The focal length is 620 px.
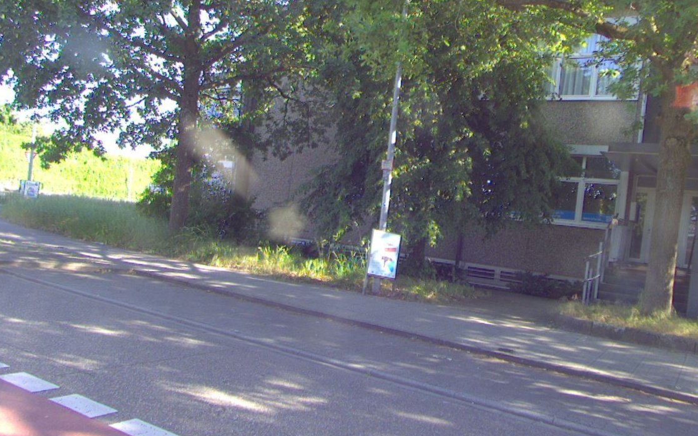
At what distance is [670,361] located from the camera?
344 inches

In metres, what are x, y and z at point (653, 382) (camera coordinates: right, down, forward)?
(3.71, 1.93, 7.43)

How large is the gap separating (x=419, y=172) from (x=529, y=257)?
7.29 metres

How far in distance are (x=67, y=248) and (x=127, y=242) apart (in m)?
1.98

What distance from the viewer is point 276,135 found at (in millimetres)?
21825

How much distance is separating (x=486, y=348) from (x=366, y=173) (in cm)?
692

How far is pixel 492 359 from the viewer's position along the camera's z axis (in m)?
8.07

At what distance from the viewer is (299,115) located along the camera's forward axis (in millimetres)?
24619

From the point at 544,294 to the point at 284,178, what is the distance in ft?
38.3

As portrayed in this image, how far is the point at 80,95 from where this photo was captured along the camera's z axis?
17908mm

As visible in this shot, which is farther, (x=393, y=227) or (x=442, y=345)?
(x=393, y=227)

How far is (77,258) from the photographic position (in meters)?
12.6

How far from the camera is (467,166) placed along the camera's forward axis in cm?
1403

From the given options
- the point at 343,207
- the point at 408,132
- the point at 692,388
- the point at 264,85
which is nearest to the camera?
the point at 692,388

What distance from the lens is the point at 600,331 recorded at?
9922 millimetres

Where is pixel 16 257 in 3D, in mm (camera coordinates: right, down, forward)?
(-6336, 728, 11839)

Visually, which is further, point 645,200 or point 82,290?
point 645,200

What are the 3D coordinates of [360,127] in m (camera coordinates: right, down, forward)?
(0.28, -2.06, 14.62)

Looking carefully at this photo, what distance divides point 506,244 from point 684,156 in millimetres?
9812

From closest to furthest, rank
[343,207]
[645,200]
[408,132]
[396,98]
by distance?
[396,98]
[408,132]
[343,207]
[645,200]

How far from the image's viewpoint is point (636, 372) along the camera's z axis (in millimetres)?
7841

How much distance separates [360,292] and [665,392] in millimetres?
6221

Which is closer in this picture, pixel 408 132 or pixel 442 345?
pixel 442 345
